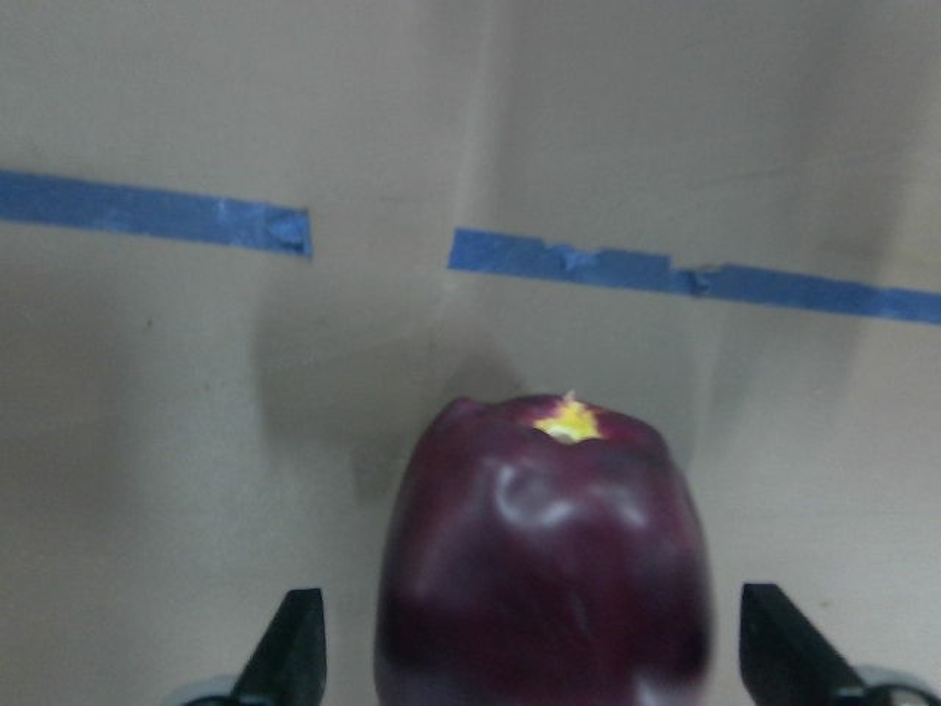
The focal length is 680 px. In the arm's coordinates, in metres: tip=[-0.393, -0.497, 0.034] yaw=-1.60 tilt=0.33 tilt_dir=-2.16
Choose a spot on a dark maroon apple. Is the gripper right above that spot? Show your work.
Dark maroon apple: pixel (547, 567)
Where the gripper would land: (526, 598)
Offset right in the picture: about 0.006 m
Offset up in the picture: about 0.007 m
Picture right, in the arm's axes = (cos(yaw), sin(yaw)) = (cos(-1.60), sin(-1.60)) = (-0.029, -1.000)
Picture up, in the arm's axes = (-sin(yaw), cos(yaw)) = (1.000, -0.029)
Move = offset right * picture right + offset up * picture up = 0.006 * (-0.029, -1.000) + 0.007 * (1.000, -0.029) = (0.007, -0.006) m
New position = tip + move = (-0.393, -0.497) + (0.007, -0.006) = (-0.386, -0.503) m
Length of the move = sqrt(0.007^2 + (-0.006)^2) = 0.009 m
Lined up (within 0.02 m)? 0.009 < 0.02, so yes
